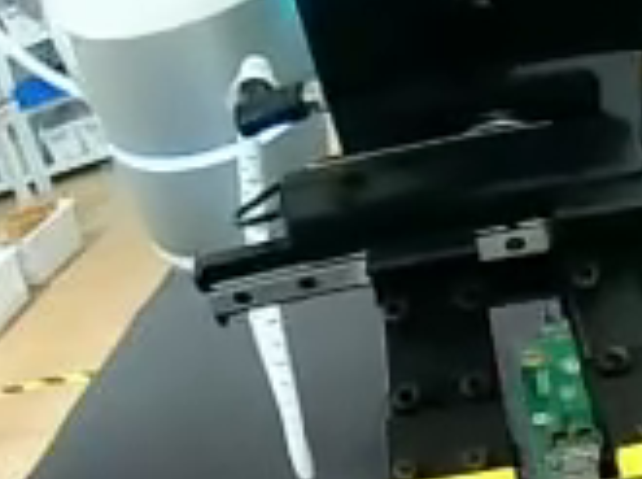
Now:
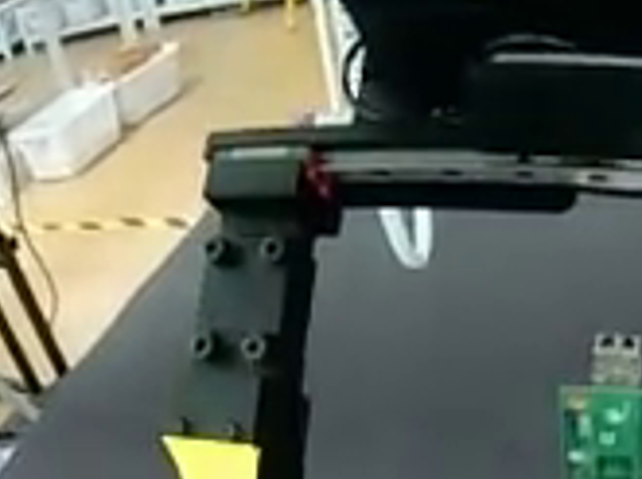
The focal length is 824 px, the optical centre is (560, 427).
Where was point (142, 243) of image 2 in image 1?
[63, 398]
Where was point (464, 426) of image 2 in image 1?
hidden
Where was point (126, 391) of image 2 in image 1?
out of view
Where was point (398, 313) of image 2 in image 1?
[336, 378]
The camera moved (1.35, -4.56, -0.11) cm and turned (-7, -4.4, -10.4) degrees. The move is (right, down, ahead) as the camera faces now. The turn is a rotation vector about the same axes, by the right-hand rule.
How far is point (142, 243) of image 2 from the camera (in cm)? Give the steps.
Match in image 1: (63, 398)
Lens distortion: too large to triangulate
Estimated depth ≈ 217.3 cm
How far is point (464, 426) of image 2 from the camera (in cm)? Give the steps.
Match in image 1: hidden, so can't triangulate
Estimated depth ≈ 46.2 cm
